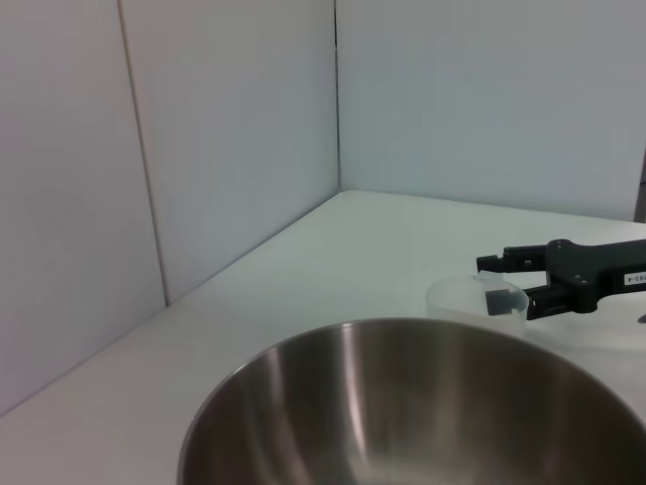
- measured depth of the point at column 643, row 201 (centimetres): 84
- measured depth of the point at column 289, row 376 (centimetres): 37
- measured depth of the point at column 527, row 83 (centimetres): 76
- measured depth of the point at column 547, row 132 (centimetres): 77
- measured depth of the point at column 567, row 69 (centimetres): 73
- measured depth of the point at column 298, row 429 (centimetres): 37
